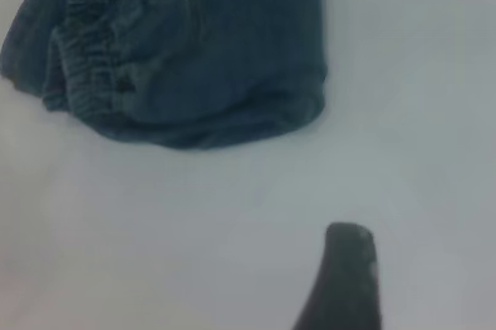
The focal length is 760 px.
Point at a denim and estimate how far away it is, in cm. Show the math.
Position in the image: (172, 33)
Opposite edges: (3, 45), (321, 20)
Size in pixels = sqrt((321 - 3)**2 + (45 - 20)**2) = 319 px
Real size ~ 28.5 cm
Distance = focal length * real size / size in pixels = 760 * 28.5 / 319 = 67.9 cm
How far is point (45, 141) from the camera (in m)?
0.666
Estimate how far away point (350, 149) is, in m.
0.614
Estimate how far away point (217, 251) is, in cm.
60.0
